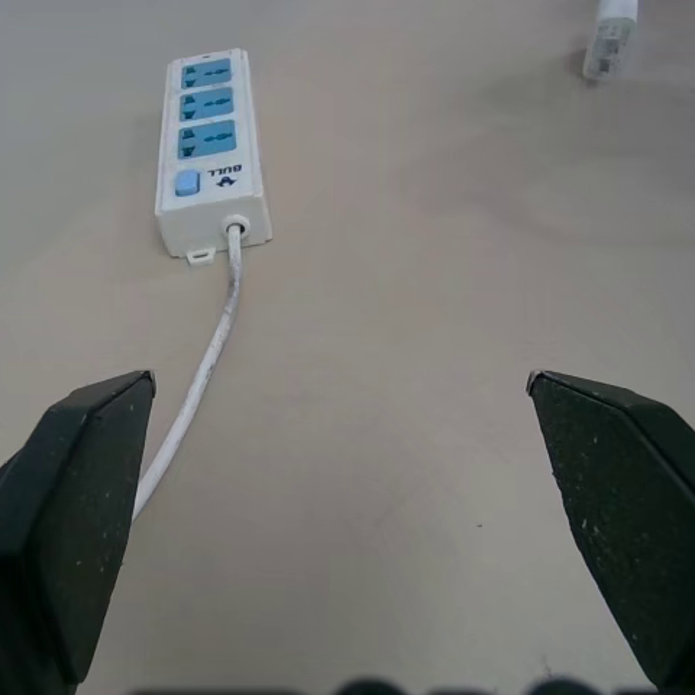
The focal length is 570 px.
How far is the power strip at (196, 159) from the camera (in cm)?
30.2
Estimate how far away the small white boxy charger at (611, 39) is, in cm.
33.6
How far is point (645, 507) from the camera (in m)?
0.07
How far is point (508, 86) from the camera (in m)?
0.35
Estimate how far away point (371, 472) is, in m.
0.21
